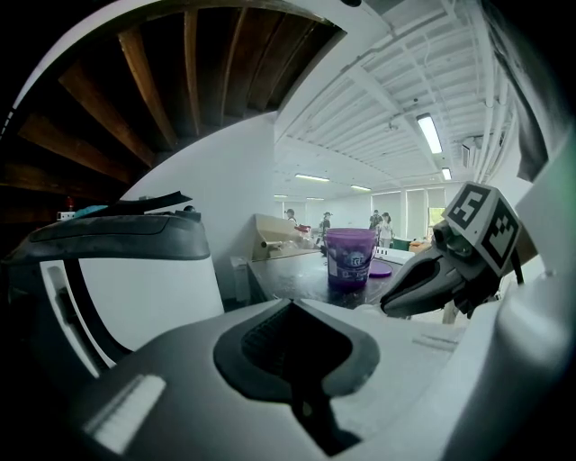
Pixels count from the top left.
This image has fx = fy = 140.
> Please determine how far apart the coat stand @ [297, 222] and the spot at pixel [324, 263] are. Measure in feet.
Not found.
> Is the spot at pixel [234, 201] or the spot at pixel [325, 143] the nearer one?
spot at pixel [234, 201]
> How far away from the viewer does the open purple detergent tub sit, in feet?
1.2
